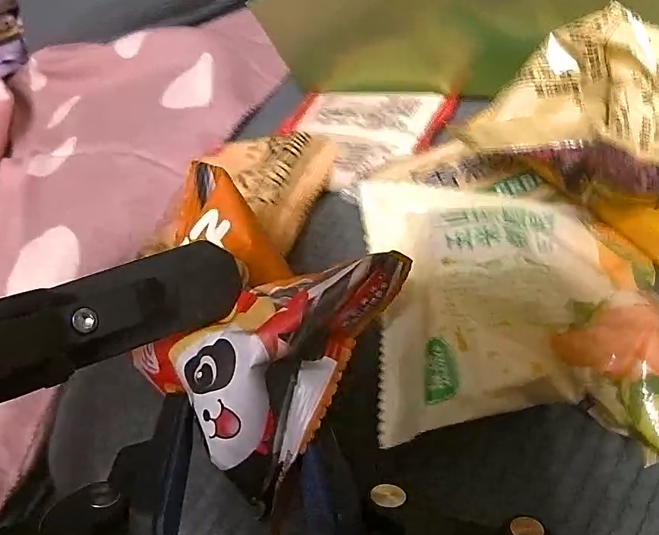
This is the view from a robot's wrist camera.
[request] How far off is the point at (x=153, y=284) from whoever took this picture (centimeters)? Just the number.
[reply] 9.1
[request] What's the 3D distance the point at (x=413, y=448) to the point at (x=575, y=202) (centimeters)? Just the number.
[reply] 8.1
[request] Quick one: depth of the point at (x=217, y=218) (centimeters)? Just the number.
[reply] 11.9
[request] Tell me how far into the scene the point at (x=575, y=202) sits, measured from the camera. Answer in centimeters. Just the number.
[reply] 11.7
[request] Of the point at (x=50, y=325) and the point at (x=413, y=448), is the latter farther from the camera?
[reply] Yes.
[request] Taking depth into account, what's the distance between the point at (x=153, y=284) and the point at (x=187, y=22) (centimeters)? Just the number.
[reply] 50.7
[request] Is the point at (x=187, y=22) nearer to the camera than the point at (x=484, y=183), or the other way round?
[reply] point at (x=484, y=183)
